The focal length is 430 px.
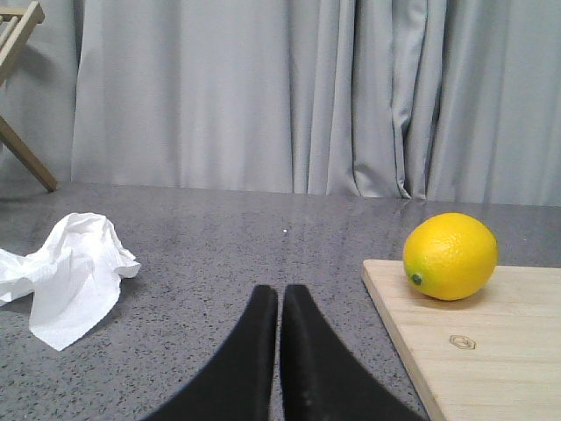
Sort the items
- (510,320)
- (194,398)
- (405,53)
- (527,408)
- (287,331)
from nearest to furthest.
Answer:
(194,398)
(287,331)
(527,408)
(510,320)
(405,53)

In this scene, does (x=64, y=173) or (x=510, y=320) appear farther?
(x=64, y=173)

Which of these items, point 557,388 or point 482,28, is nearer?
point 557,388

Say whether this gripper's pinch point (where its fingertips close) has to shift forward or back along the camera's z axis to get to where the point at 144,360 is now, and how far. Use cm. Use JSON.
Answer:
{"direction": "forward", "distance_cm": 17.3}

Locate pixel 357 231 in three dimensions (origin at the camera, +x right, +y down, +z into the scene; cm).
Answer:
(10.1, 5.2, 57.0)

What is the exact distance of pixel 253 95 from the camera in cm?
71.5

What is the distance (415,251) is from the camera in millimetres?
343

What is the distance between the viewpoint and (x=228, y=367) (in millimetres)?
75

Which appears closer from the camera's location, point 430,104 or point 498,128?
point 430,104

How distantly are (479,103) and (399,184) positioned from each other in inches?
7.70

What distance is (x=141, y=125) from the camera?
0.718 metres

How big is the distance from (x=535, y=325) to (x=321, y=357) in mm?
315

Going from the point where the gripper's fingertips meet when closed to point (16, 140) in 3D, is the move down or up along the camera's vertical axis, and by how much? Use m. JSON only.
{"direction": "up", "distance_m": 0.101}

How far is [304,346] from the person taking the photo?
3.27 inches

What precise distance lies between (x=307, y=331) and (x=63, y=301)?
308mm

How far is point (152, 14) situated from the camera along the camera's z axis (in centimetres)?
67.3

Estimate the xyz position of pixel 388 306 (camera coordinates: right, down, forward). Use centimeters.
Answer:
(8.4, 8.9, 33.9)

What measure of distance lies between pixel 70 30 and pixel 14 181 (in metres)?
0.262

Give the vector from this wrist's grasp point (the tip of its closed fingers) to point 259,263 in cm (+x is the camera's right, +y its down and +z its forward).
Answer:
(-2.2, 4.1, 33.6)

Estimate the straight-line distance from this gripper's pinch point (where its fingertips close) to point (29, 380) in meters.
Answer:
0.228

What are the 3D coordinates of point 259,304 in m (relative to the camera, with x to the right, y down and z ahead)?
(-0.005, 0.026, 0.099)

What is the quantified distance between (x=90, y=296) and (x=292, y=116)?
18.53 inches

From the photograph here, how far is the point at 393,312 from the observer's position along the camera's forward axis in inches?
13.02

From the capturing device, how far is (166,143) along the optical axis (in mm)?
729

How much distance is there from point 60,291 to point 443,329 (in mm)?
287

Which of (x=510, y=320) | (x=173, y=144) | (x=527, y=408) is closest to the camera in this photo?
(x=527, y=408)

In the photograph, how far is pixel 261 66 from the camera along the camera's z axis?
0.704 metres
